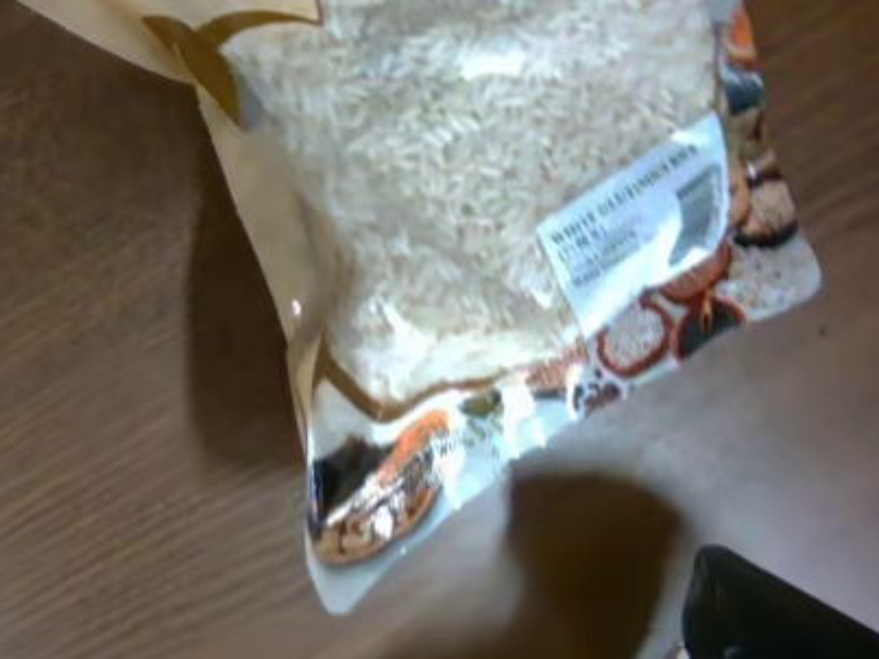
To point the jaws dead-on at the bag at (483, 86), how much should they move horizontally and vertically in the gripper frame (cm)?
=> Move the gripper 2.8 cm to the right and 5.5 cm up.
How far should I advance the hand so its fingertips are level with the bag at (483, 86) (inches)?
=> Approximately 2.9 in.
